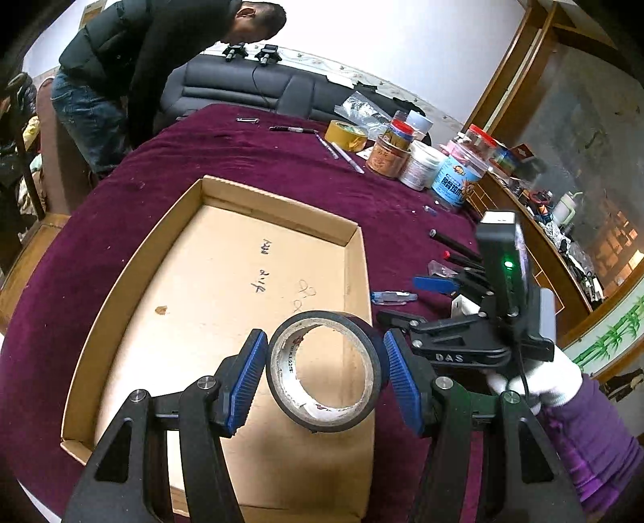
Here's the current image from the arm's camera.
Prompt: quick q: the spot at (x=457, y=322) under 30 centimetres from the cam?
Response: Yes.

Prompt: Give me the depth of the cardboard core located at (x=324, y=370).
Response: Approximately 19.8 centimetres.

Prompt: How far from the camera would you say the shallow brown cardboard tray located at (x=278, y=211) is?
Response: Approximately 27.9 centimetres.

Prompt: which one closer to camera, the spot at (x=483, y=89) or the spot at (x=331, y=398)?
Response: The spot at (x=331, y=398).

